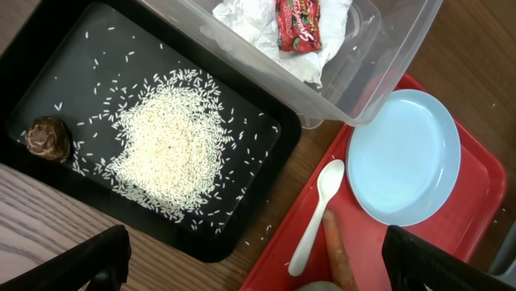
> Find the gripper displacement, left-right and up-down in the camera view, that aligns it with the carrot. Answer in inches. Number only. Use signs: + is right and down.
(+4.2, +8.4)
> Gripper-to-black tray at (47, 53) alignment offset, please. Answer in inches. Number only. Count right and down as positive.
(-8.2, -1.6)
> Please estimate how far the carrot lies ahead of the gripper tips along its pointing axis. Answer in inches. Number only.
6.2
> gripper to the white spoon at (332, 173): go left or go right?
right
